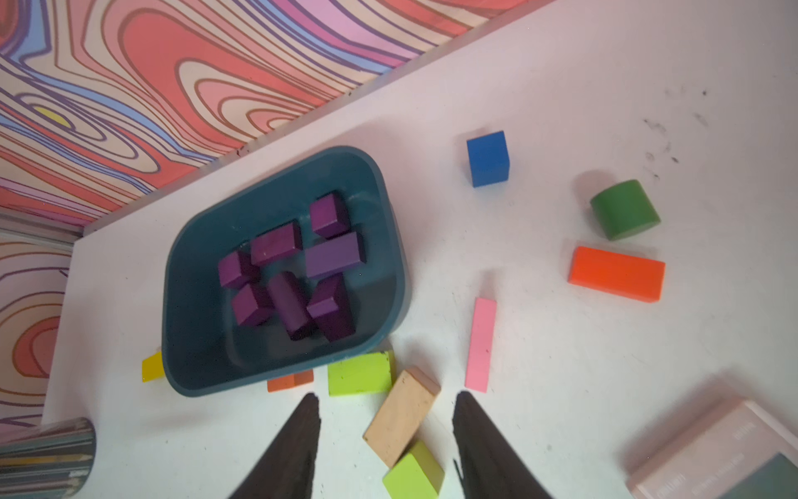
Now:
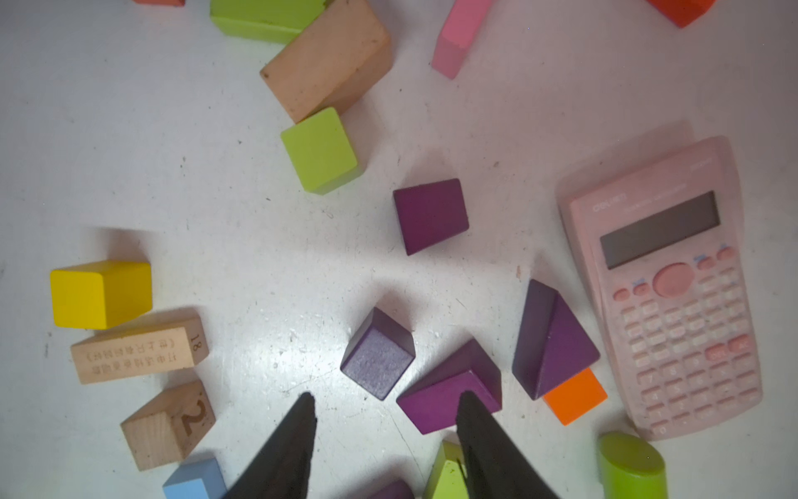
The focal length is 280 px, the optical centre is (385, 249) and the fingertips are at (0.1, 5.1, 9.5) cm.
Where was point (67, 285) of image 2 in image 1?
out of view
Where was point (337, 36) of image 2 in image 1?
[403, 405]
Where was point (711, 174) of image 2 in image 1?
[764, 441]
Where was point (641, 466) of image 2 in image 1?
out of view
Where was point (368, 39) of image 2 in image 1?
[421, 401]
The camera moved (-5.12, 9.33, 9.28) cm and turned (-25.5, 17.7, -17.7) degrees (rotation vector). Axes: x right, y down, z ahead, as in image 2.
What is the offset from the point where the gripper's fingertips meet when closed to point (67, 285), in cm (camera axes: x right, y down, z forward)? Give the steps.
In image 1: out of view, so can't triangulate
Depth ~ 15.3 cm
Right of the camera ~ -17.4 cm
Down from the camera ~ 1.8 cm
Offset = (right, down, depth) - fingertips = (-17.4, 1.8, 15.3) - (0.1, 5.1, 9.5) = (-17.5, -3.3, 5.8) cm
Would the fingertips close on that exact spot? no
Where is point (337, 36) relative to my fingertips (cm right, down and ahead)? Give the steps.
In image 1: (403, 405)
Lens distortion: small, but non-square pixels can throw off triangulation
Depth ~ 13.4 cm
Right of the camera ~ -2.3 cm
Down from the camera ~ -9.5 cm
Offset = (right, down, depth) - fingertips = (-2.3, -9.5, 13.4) - (0.1, 5.1, 9.5) = (-2.4, -14.6, 3.9) cm
Would the fingertips close on that exact spot? no
